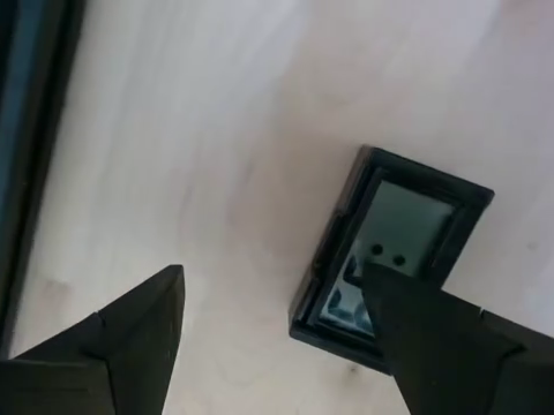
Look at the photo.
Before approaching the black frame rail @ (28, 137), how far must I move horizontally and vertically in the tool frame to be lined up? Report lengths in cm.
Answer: left by 7.2 cm, up by 3.9 cm
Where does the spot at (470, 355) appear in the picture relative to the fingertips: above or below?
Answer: below
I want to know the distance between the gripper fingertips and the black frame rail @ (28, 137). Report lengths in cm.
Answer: about 8.2 cm
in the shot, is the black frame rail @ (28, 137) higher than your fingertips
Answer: yes
